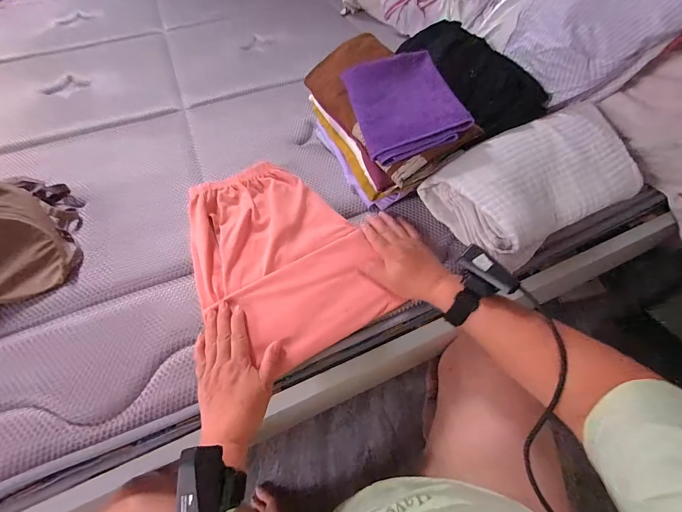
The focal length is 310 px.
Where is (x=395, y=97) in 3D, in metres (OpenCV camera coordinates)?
(0.076, -0.221, 0.428)

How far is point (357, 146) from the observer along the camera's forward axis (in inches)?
18.49

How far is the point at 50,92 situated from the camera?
69.1 cm

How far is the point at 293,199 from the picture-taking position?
495mm

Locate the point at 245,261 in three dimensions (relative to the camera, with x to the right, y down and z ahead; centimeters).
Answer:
(-13.7, 0.8, 43.9)

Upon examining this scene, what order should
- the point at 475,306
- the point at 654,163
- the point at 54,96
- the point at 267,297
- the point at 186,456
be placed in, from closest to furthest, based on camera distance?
1. the point at 186,456
2. the point at 475,306
3. the point at 267,297
4. the point at 654,163
5. the point at 54,96

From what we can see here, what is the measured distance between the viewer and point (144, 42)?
0.830m

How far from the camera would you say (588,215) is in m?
0.422

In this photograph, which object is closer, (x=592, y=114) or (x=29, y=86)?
(x=592, y=114)

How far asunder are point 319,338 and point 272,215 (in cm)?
20.6

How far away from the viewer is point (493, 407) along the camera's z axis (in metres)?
0.401

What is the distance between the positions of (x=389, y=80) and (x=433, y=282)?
0.292 metres

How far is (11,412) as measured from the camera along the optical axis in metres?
0.352

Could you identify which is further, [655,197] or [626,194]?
[655,197]

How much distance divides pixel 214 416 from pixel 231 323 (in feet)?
0.346

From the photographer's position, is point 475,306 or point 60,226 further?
point 60,226

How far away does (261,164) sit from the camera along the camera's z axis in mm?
528

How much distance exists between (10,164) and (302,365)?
0.673 meters

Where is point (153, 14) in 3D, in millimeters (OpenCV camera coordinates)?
(-565, -728, 922)

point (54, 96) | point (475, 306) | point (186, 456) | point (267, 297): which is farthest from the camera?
point (54, 96)

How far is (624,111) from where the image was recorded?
1.490ft

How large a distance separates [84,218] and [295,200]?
354 millimetres

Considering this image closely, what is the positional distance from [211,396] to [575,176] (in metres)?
0.546
